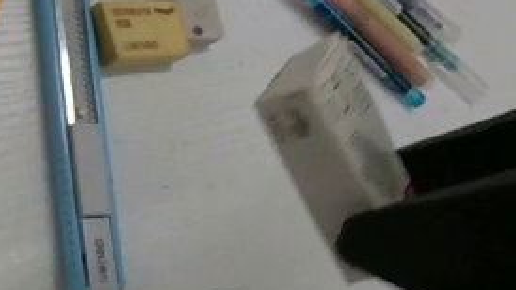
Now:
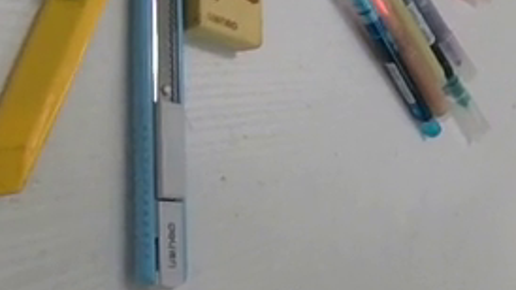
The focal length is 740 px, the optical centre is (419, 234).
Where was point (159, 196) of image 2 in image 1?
[81, 215]
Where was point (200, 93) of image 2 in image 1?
[129, 108]
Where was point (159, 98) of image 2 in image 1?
[75, 122]
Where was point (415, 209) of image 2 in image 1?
hidden
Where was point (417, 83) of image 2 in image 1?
[386, 56]
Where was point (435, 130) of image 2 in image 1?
[419, 100]
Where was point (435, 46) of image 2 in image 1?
[404, 14]
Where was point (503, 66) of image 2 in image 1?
[503, 20]
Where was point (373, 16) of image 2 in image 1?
out of view
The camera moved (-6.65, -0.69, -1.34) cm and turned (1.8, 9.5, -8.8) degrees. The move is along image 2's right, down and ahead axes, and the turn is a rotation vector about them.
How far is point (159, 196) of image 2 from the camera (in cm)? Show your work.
In image 1: (81, 215)
Lens distortion: small
Corrected for the turn = (81, 215) rotated by (-1.8, -9.5, 8.8) degrees = (-74, 171)
Disparity in x = -74 - 159 = -233 px
Pixels from centre = -74 - 419 = -493 px
Depth = (focal length × move right - pixels from centre × move ahead) / disparity = (740 × (-6.65) - (-493) × (-1.34)) / (-233) = (-4921 - 660.62) / (-233) = -5581.62 / (-233) = 24.0 cm
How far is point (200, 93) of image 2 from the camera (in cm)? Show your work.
In image 1: (129, 108)
Lens distortion: small
Corrected for the turn = (129, 108) rotated by (-1.8, -9.5, 8.8) degrees = (3, 67)
Disparity in x = 3 - 200 = -197 px
Pixels from centre = 3 - 419 = -416 px
Depth = (focal length × move right - pixels from centre × move ahead) / disparity = (740 × (-6.65) - (-416) × (-1.34)) / (-197) = (-4921 - 557.44) / (-197) = -5478.44 / (-197) = 27.8 cm
